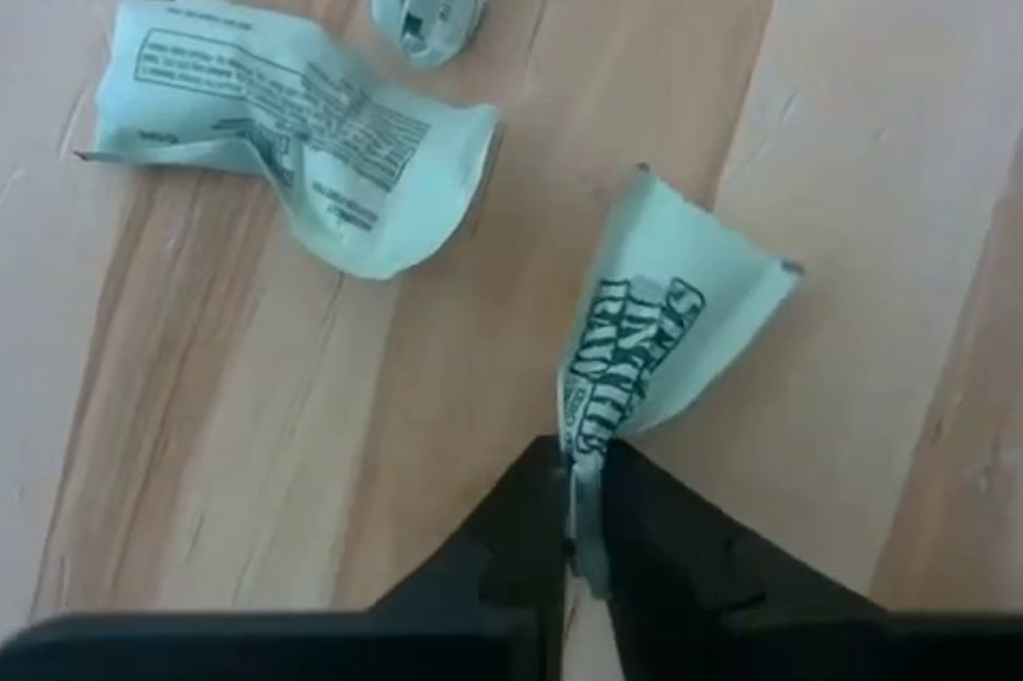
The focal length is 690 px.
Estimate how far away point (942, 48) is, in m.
0.103
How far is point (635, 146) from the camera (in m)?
0.103
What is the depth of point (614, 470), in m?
0.093
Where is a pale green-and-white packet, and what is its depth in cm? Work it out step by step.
Pixel: (235, 92)
Endpoints: (113, 52), (467, 208)
Apparent size = √((467 - 113)² + (208 - 52)²) = 387 px
Real size ≈ 5.5 cm
Depth = focal length × real size / apparent size = 690 × 5.5 / 387 = 9.8 cm
